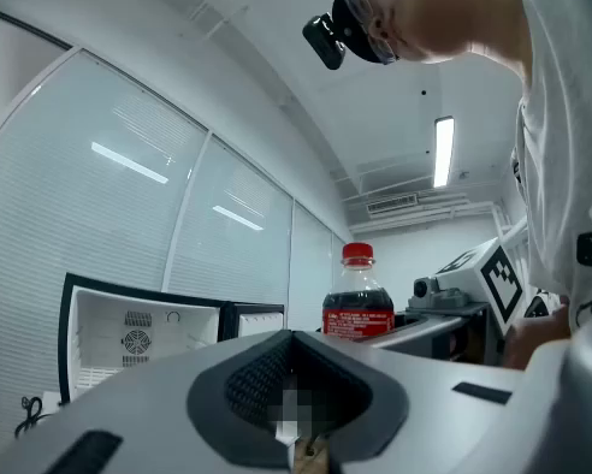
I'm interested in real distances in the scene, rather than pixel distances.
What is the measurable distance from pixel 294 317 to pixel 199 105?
1.958m

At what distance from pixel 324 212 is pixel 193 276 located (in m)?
1.976

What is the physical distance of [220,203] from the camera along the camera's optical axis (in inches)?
46.27

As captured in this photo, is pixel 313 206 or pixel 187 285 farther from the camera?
pixel 313 206

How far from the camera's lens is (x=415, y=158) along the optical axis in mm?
2398

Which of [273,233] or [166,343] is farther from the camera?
[273,233]

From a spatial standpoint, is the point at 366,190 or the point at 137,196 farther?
the point at 366,190

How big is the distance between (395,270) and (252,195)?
2.806 m

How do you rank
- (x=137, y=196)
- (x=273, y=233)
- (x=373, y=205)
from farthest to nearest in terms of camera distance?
(x=373, y=205)
(x=273, y=233)
(x=137, y=196)

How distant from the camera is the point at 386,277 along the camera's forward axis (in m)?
3.019

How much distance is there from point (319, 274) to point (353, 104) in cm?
208.0

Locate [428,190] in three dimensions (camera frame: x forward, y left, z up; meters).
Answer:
(2.731, -2.302, 0.830)

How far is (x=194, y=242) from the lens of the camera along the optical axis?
0.971 metres

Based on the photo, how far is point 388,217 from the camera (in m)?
3.027

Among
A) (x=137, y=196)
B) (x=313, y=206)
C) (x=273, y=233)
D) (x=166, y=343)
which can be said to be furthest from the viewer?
(x=313, y=206)

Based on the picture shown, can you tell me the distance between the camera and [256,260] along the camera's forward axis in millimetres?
1369

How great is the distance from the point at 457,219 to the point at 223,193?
12.714ft

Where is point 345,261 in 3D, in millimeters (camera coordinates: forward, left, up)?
(164, -46, -23)

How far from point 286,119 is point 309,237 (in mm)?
1520

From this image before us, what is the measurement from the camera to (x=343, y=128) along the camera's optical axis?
83.38 inches

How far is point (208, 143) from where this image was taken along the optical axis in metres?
1.149

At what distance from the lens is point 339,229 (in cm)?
298.5

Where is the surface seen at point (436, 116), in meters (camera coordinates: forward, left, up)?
(1.740, -1.759, 1.549)
